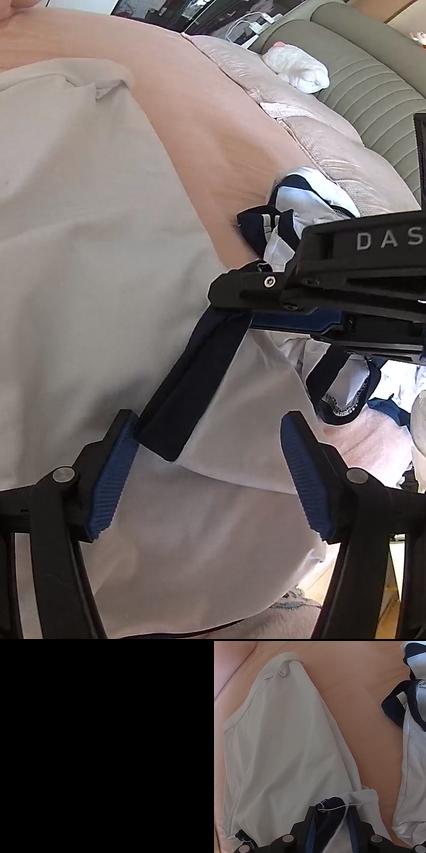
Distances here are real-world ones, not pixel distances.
The distance from the point at column 394, row 847 to the point at column 293, row 734 is 158 mm.
The distance from the point at column 321, row 832 to the point at column 386, row 763 is 91 mm.
The distance from the point at column 380, row 713 to the point at column 219, row 793 is 415 mm.
